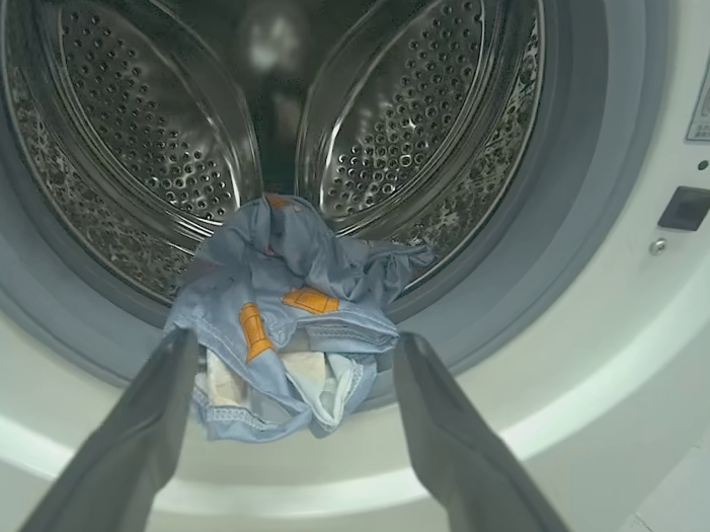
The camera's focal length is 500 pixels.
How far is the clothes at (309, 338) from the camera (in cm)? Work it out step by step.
Real size ≈ 15.6 cm
Edges: (178, 281), (380, 369)
Size in pixels = √((380 - 178)² + (369 - 281)²) = 220 px
Depth = focal length · real size / size in pixels = 500 · 15.6 / 220 = 35.5 cm
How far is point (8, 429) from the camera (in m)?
0.31
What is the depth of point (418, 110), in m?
0.58
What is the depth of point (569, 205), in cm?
24.6
